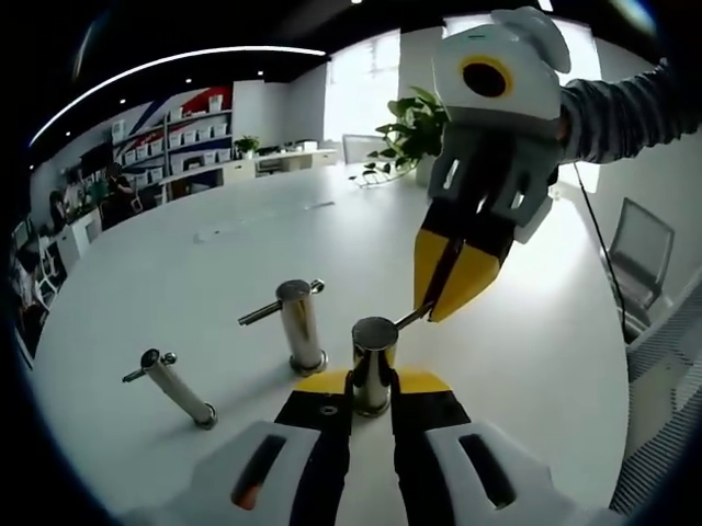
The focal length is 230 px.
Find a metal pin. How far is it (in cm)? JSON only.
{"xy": [374, 334], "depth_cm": 9.6}
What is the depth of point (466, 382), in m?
0.135
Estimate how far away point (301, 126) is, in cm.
430.5
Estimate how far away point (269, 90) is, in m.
3.893
